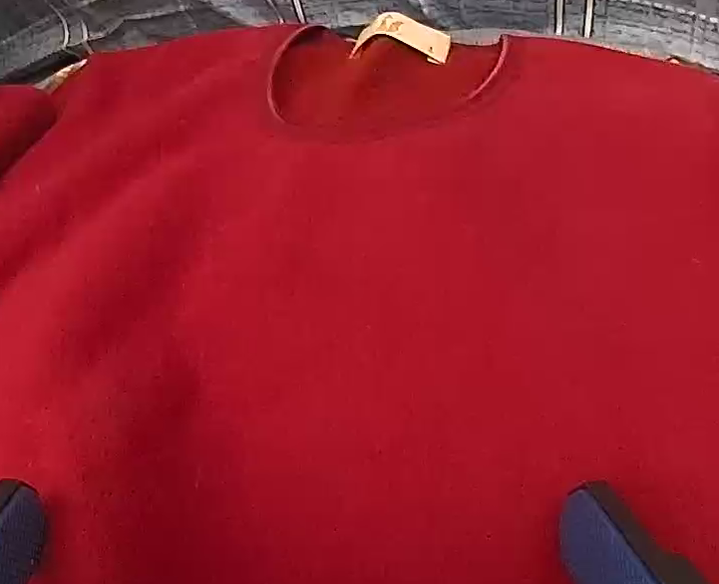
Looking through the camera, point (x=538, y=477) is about 11.3 cm away.
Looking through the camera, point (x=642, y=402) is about 11.9 cm away.
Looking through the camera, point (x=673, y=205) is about 15.5 cm away.
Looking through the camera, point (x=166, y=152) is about 21.0 cm away.
